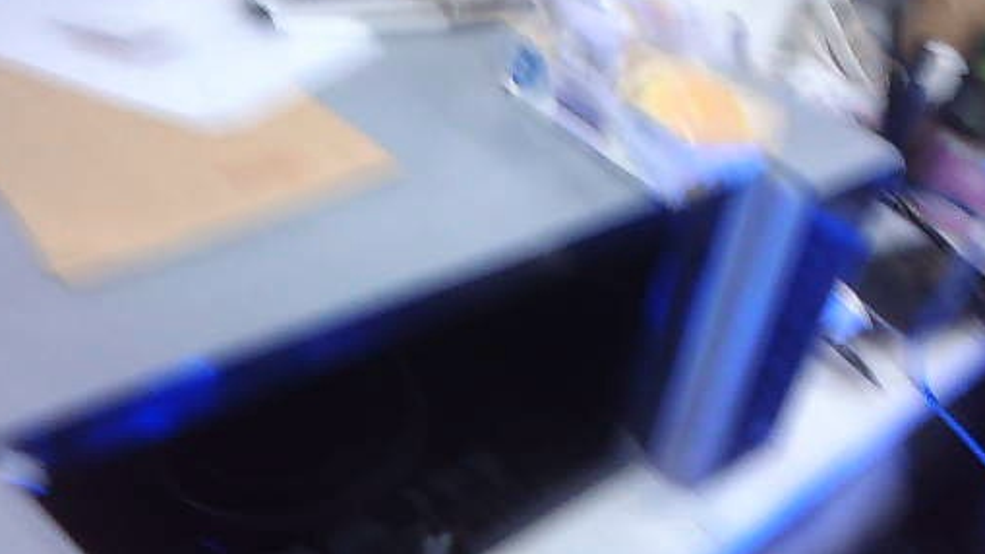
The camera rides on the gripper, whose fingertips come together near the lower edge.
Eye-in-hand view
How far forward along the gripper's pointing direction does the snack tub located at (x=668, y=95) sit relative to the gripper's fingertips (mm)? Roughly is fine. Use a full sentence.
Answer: Only counting the approach direction, the snack tub located at (x=668, y=95) is forward of the fingertip plane by 307 millimeters.
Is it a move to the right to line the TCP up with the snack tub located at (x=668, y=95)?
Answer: Yes
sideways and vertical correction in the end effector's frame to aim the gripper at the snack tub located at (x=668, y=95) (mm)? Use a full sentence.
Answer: In the gripper's own frame, pointing the fingers straight at the snack tub located at (x=668, y=95) calls for a shift of 73 millimeters right and 76 millimeters down.
